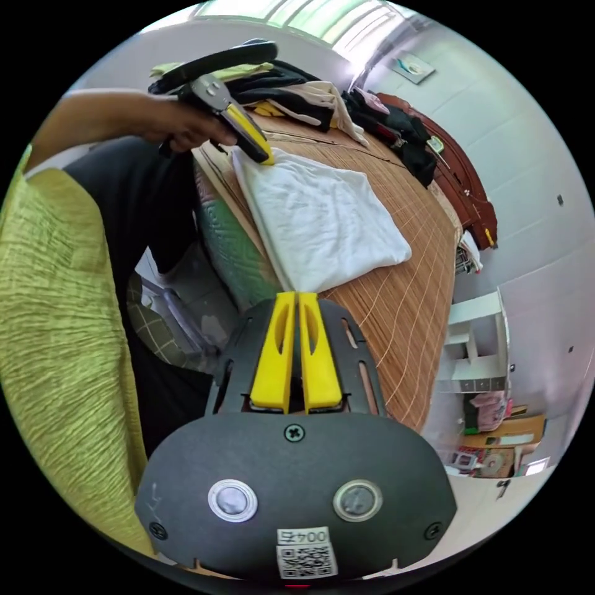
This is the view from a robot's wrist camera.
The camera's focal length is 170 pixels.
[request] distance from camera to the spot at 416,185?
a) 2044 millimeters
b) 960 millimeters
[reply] b
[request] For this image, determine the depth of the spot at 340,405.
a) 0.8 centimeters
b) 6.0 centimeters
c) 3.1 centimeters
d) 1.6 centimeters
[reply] b
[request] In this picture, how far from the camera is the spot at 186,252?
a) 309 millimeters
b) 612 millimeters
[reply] b
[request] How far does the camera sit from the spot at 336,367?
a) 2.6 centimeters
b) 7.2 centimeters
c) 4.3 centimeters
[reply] b
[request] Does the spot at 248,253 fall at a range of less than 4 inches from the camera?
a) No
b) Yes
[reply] a
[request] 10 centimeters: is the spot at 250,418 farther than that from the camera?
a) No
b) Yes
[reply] a
